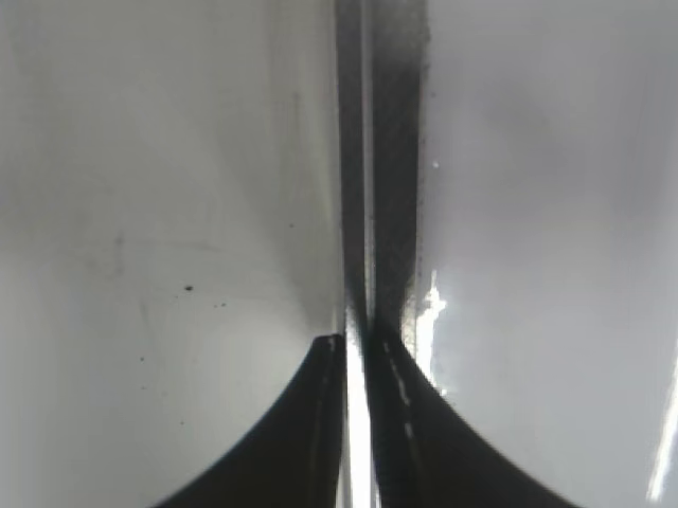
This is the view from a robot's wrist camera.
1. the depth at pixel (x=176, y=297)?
roughly 0.119 metres
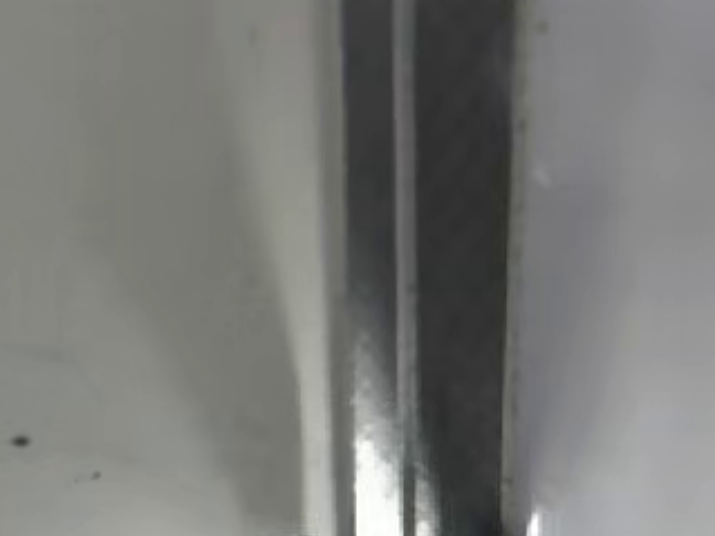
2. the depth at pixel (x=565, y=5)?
roughly 0.095 metres
